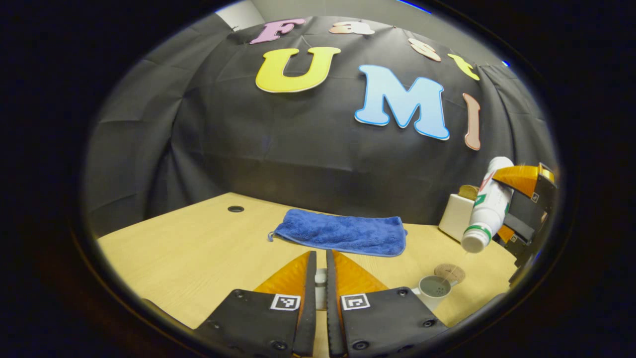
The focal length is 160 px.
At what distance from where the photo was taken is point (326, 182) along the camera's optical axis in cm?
57.4

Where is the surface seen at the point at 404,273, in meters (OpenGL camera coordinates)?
(0.183, -0.229, -0.264)

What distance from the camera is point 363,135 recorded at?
0.531m

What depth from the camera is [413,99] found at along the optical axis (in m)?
0.466

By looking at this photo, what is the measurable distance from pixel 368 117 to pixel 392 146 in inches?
5.69

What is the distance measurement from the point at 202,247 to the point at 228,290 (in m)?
0.142

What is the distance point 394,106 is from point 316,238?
0.565m

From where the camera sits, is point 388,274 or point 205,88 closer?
point 388,274

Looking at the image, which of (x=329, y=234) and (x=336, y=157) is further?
(x=336, y=157)

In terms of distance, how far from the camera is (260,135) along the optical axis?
566mm

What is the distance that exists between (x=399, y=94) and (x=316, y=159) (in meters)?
0.438

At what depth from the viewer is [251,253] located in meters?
0.287

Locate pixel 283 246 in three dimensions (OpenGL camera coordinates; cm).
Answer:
(-8.8, -17.1, -34.2)

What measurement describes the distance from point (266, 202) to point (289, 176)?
16.5 cm

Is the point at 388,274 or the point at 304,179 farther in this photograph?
the point at 304,179

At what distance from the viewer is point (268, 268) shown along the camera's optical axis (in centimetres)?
25.1

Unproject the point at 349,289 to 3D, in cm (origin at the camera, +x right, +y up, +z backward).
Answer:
(1.5, -6.8, -7.0)

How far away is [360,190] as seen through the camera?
0.566 m

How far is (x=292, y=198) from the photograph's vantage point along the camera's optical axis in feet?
1.980

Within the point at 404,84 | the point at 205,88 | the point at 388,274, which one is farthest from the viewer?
the point at 205,88

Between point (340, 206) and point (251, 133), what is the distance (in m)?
0.473

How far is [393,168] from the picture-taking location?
537mm

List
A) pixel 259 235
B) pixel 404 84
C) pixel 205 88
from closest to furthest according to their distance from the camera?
pixel 259 235 < pixel 404 84 < pixel 205 88
